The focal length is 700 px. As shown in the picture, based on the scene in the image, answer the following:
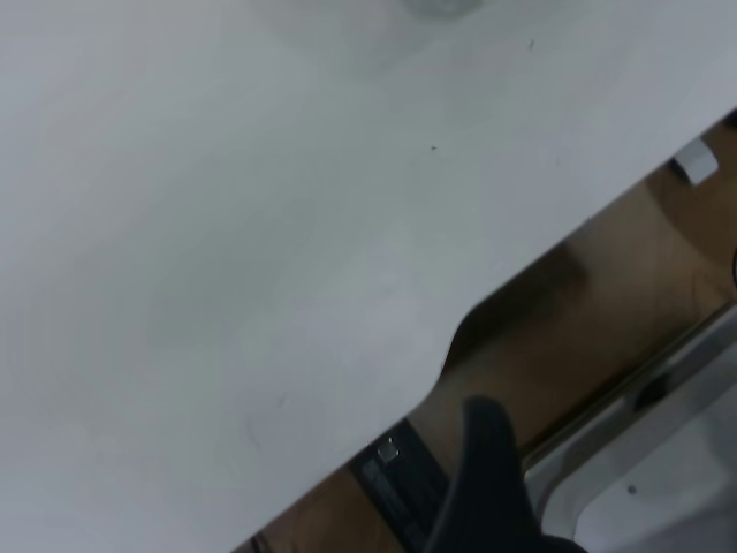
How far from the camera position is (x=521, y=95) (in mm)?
418

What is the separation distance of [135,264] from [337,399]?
135mm

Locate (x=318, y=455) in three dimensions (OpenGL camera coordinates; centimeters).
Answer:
(-3.0, -8.8, -36.2)

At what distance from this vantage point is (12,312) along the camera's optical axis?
0.38 metres

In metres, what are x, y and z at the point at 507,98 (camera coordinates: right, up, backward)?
(0.077, 0.110, -0.418)

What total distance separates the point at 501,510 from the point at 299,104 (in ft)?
1.18

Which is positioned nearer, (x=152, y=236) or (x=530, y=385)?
(x=152, y=236)

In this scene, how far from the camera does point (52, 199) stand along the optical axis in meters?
0.40

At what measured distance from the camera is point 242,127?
0.41m

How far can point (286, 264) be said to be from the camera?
0.39 m

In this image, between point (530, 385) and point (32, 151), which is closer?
point (32, 151)

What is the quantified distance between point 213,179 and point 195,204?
1.8 centimetres

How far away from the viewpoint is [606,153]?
0.41 metres

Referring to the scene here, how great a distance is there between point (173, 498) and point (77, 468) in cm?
5.1

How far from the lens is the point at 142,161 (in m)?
0.41

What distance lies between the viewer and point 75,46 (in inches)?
16.85
